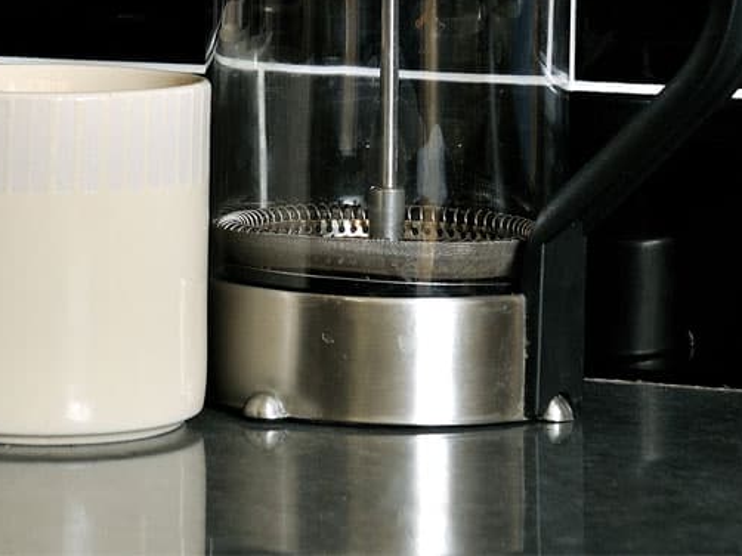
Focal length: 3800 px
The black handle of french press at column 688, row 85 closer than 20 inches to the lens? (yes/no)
no

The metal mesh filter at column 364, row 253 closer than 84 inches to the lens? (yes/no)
yes

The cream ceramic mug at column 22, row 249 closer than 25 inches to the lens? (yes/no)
no

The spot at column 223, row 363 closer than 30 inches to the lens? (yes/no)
no

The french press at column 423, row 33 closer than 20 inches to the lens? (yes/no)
no

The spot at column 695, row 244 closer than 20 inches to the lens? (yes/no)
no

